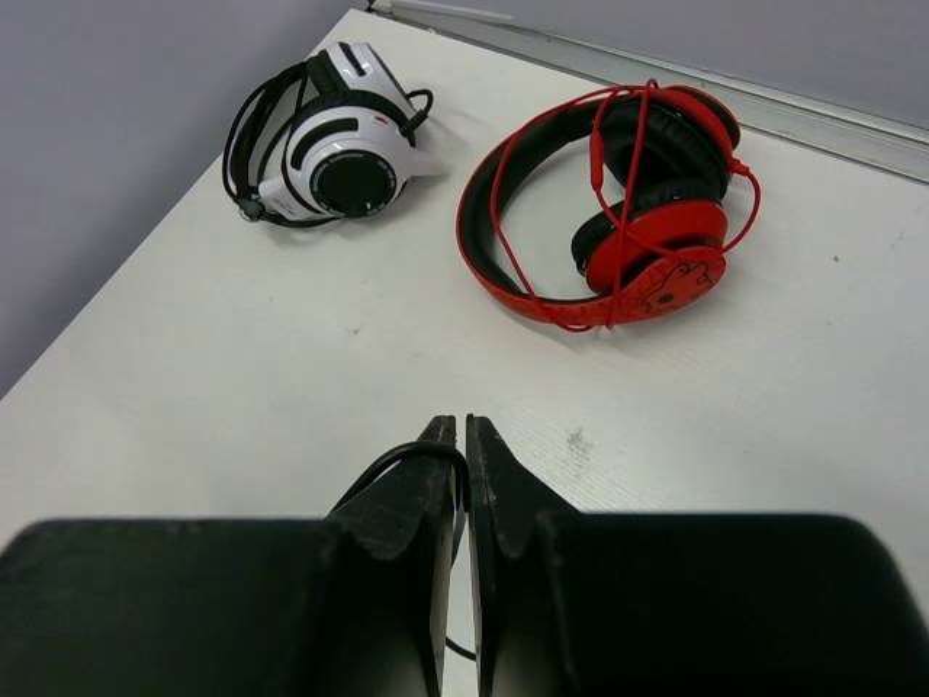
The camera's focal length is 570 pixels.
Ignore everything else; how wide is the red-and-black headphones at <649, 254>?
Answer:
179 mm.
Find the depth of the black-and-white headphones at <343, 153>.
Answer:
413 mm.
